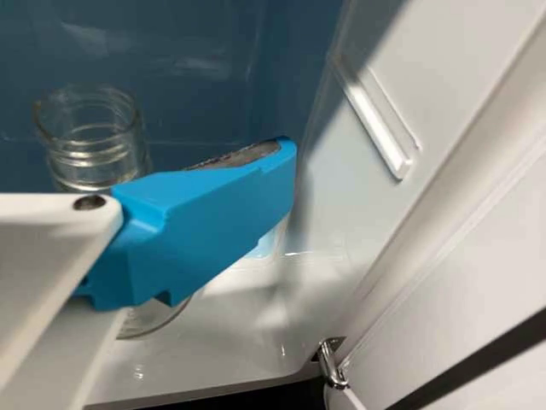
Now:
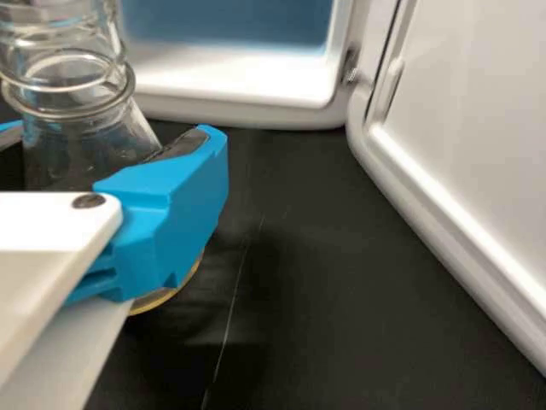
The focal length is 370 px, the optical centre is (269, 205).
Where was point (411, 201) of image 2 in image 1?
out of view
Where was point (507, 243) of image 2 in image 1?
out of view
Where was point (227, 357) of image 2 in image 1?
out of view
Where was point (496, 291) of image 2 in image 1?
out of view
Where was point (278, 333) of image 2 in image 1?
out of view
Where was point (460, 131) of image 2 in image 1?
out of view
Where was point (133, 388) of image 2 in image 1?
out of view
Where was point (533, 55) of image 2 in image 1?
out of view
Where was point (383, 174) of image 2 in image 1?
out of view
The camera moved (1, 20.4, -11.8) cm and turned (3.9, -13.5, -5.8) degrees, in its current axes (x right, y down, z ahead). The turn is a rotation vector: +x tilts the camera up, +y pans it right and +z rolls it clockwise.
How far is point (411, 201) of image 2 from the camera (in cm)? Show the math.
In image 1: out of view, so can't triangulate
Depth ≈ 26.4 cm
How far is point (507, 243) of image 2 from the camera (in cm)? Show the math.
In image 1: out of view, so can't triangulate
Depth ≈ 21.0 cm
